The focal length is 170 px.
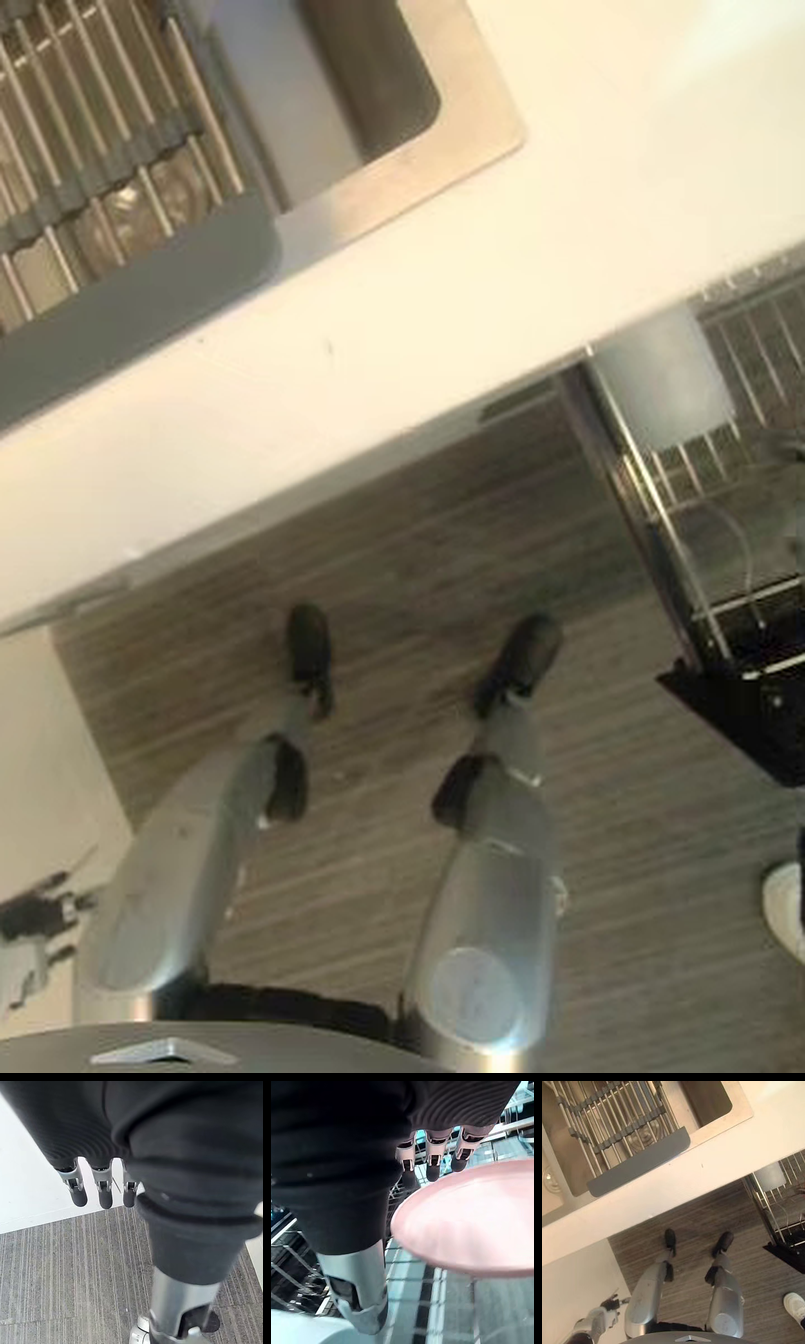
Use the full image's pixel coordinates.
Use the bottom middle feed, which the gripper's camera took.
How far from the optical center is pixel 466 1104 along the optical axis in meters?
0.072

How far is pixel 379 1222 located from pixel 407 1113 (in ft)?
0.151

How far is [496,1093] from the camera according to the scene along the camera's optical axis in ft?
0.280

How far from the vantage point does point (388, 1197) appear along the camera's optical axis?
75mm

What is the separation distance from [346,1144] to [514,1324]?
22.5 cm

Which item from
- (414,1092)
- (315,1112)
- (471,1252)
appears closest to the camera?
(315,1112)

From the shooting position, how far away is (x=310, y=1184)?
0.052 metres

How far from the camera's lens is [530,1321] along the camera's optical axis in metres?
0.167

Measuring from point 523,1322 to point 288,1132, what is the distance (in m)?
0.241

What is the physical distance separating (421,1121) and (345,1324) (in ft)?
0.436

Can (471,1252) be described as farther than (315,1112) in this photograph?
Yes

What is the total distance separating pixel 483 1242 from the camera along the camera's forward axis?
0.312ft

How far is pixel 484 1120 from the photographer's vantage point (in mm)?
75

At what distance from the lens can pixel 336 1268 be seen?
80 millimetres

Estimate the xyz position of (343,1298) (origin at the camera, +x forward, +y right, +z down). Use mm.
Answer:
(85, -31, 45)

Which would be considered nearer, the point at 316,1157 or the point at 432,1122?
the point at 316,1157

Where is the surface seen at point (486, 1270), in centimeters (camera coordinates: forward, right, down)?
(7.3, 3.7, 2.6)

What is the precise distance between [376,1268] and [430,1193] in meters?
0.135

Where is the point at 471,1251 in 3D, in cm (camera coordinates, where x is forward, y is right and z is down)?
(8.9, 3.7, 2.1)

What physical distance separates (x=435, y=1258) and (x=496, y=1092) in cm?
8.8

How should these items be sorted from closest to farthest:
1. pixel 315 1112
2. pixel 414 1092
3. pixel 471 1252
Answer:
pixel 315 1112, pixel 414 1092, pixel 471 1252

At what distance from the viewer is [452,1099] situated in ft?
0.245

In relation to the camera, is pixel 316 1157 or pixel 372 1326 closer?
pixel 316 1157
